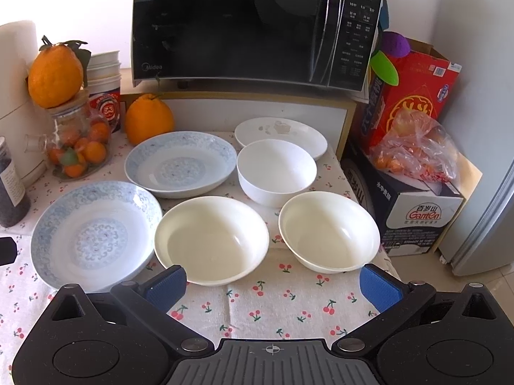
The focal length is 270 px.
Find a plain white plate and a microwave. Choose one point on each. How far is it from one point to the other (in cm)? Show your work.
Plain white plate: at (255, 129), depth: about 53.3 cm
Microwave: at (299, 21), depth: about 40.0 cm
Difference in the image plane: about 19.6 cm
Depth difference = 53.3 - 40.0 = 13.3 cm
Straight-line distance = sqrt(difference in the image plane^2 + depth difference^2) = sqrt(19.6^2 + 13.3^2) = 23.7 cm
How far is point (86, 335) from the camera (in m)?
0.05
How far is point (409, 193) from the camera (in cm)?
59.3
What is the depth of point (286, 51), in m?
0.43
